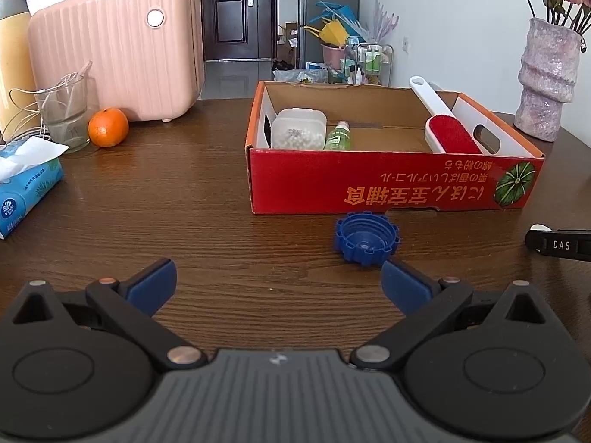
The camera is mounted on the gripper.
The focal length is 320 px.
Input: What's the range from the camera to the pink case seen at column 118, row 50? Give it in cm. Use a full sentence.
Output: The camera is separated from the pink case seen at column 118, row 50 by 42.6 centimeters.
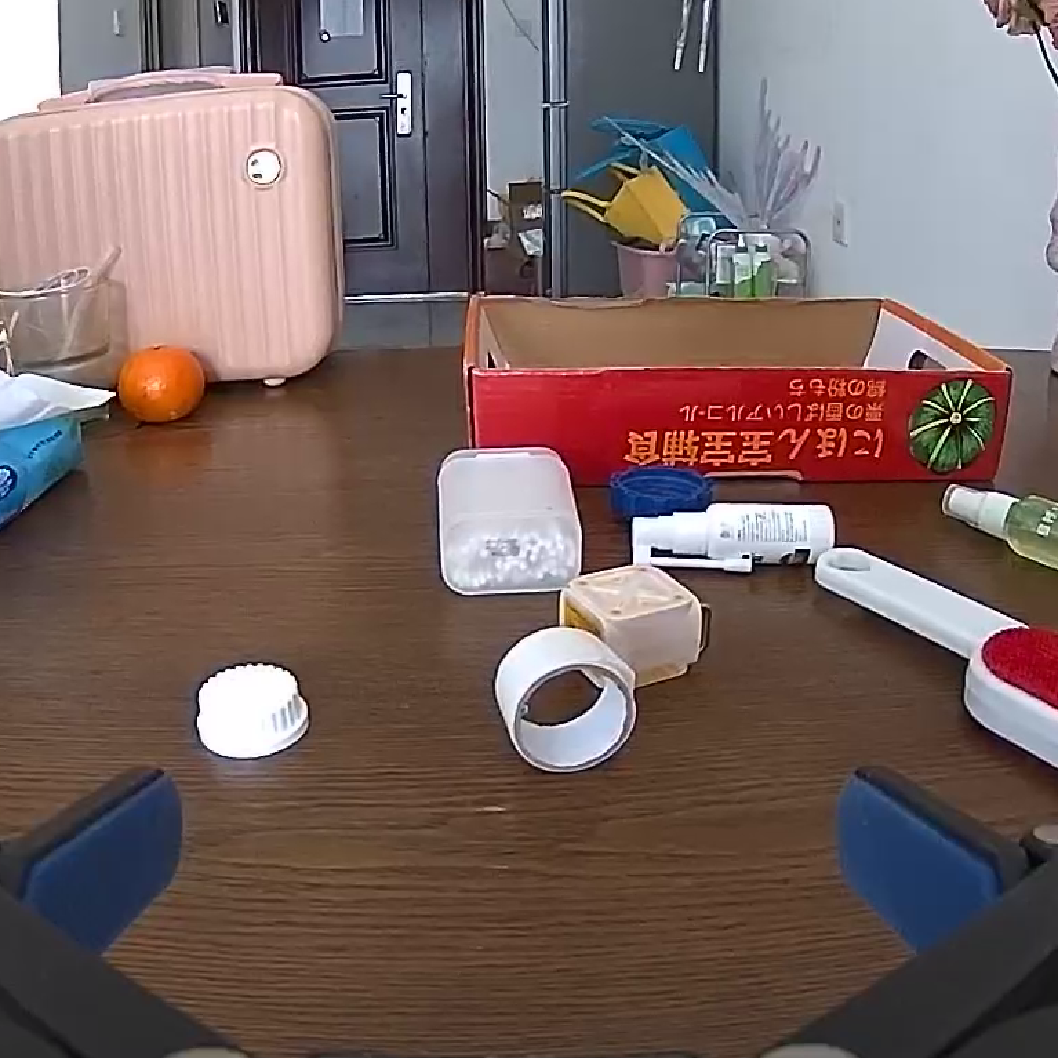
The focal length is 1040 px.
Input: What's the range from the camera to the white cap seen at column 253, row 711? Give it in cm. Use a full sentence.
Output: The camera is separated from the white cap seen at column 253, row 711 by 35.7 centimeters.
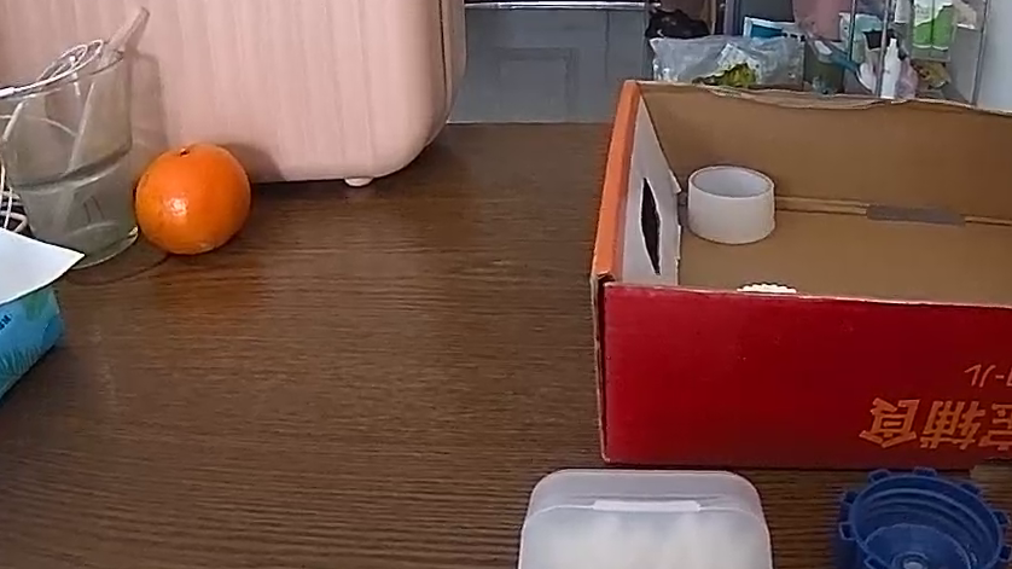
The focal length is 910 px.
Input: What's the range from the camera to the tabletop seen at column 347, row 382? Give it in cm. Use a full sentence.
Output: The camera is separated from the tabletop seen at column 347, row 382 by 35.2 centimeters.
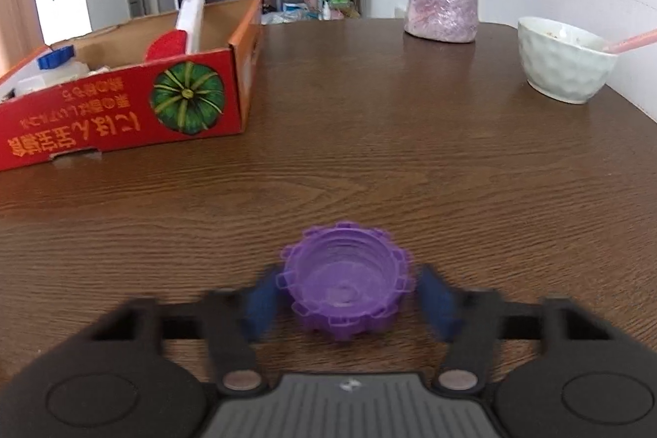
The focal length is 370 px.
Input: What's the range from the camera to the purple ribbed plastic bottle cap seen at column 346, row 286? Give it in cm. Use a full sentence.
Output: The camera is separated from the purple ribbed plastic bottle cap seen at column 346, row 286 by 14.1 centimeters.
